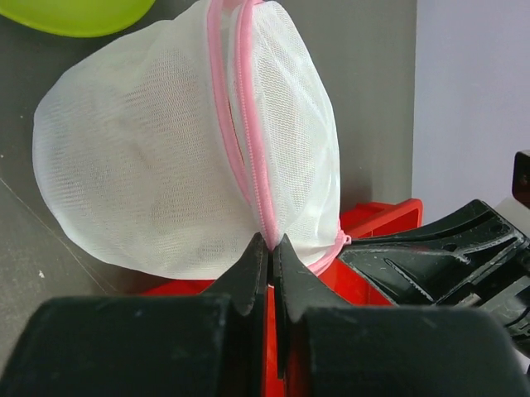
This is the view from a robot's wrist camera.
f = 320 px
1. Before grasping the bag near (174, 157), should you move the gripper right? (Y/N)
N
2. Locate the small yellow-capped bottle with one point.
no small yellow-capped bottle in this image
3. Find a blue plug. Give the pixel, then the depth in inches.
not in this picture
